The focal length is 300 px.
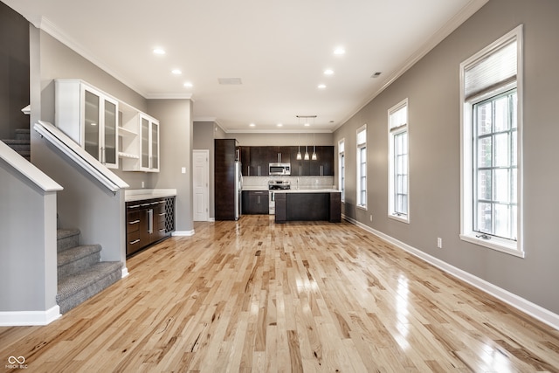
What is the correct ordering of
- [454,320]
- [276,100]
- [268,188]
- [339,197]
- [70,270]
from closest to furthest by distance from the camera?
[454,320] → [70,270] → [276,100] → [339,197] → [268,188]

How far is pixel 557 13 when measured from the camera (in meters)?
2.14

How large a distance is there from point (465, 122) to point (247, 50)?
113 inches

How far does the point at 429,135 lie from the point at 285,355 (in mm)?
3336

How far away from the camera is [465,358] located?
1774 mm

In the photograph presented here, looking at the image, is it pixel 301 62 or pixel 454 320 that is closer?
pixel 454 320

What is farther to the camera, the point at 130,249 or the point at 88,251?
the point at 130,249

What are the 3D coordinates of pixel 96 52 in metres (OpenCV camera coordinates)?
(-2.58, -1.88, 4.18)

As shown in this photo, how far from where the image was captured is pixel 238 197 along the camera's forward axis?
348 inches

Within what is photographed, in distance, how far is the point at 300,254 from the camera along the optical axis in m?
4.45

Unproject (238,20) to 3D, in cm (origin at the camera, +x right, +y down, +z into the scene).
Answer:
(-47, -187, 335)

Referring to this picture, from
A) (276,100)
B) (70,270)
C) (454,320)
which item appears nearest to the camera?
(454,320)

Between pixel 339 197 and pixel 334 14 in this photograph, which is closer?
pixel 334 14

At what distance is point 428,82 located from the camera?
3.94 metres

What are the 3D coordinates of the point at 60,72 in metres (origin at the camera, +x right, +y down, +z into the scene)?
(-2.77, -1.45, 3.76)

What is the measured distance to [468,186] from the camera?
323cm

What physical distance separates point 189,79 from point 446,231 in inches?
184

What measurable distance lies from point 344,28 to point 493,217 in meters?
2.64

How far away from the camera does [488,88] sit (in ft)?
9.49

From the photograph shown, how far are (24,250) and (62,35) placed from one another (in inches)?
111

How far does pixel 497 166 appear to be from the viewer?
292 centimetres

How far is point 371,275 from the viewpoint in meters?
3.41

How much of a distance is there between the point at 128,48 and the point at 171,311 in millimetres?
3498
